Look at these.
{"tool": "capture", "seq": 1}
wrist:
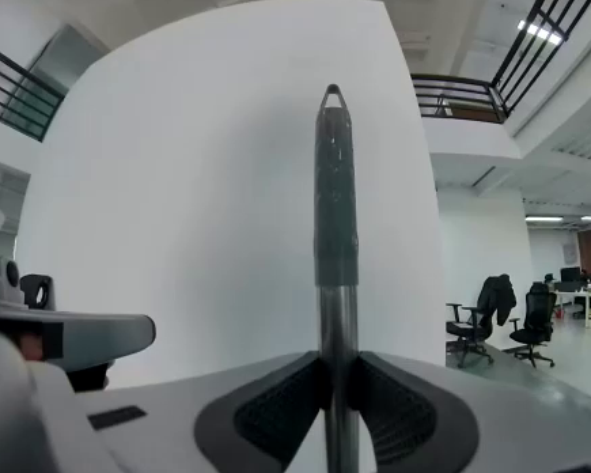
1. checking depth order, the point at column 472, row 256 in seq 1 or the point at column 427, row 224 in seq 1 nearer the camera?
The point at column 427, row 224 in seq 1.
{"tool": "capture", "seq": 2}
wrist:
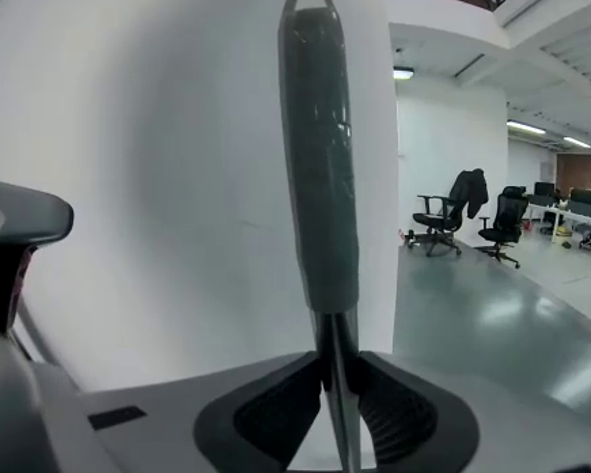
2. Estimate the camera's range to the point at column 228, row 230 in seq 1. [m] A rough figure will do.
Around 0.4 metres.
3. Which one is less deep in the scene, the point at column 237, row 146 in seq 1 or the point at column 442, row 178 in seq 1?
The point at column 237, row 146 in seq 1.
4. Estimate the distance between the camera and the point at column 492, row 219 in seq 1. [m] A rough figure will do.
Around 2.5 metres.
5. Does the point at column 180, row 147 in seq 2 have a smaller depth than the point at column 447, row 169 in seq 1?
Yep.
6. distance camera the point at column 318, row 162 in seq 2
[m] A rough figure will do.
Around 0.1 metres.
